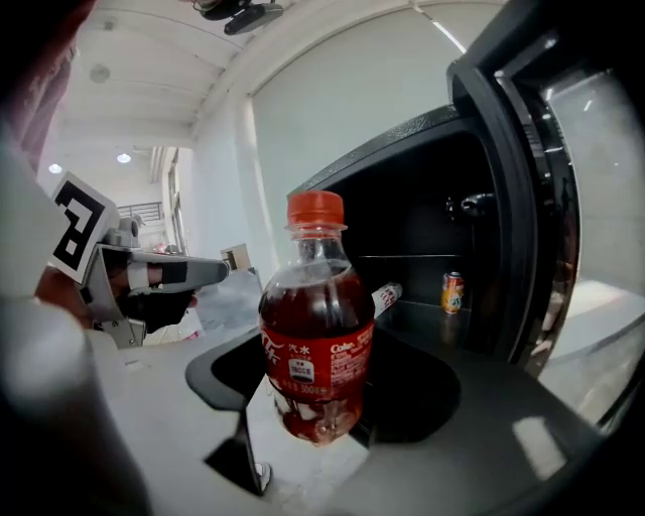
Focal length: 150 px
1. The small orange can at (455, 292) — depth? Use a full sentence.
The camera depth at the small orange can at (455, 292) is 29.2 cm.
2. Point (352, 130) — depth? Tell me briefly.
The camera depth at point (352, 130) is 73.5 cm.
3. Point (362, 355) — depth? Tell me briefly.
The camera depth at point (362, 355) is 6.4 cm.
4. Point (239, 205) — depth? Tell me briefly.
The camera depth at point (239, 205) is 114.1 cm.
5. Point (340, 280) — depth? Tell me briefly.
The camera depth at point (340, 280) is 6.6 cm.
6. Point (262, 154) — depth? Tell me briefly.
The camera depth at point (262, 154) is 118.9 cm.
